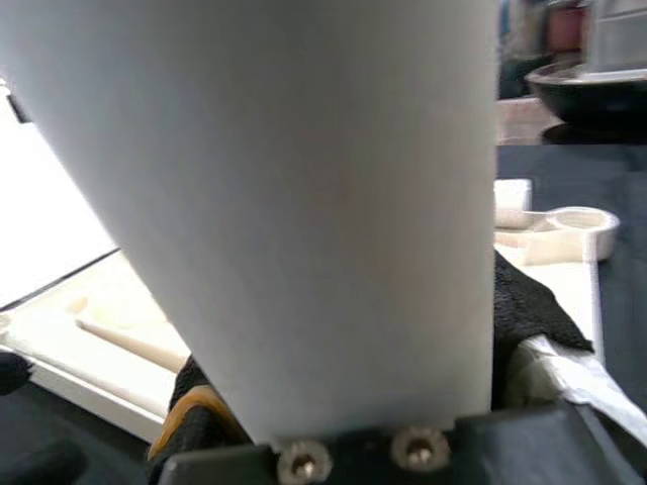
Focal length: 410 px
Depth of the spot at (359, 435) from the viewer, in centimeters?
6.7 centimeters
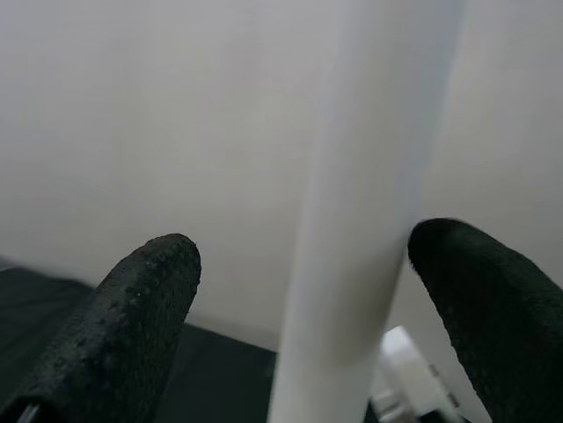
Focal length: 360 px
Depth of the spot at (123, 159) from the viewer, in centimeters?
44.3 centimeters
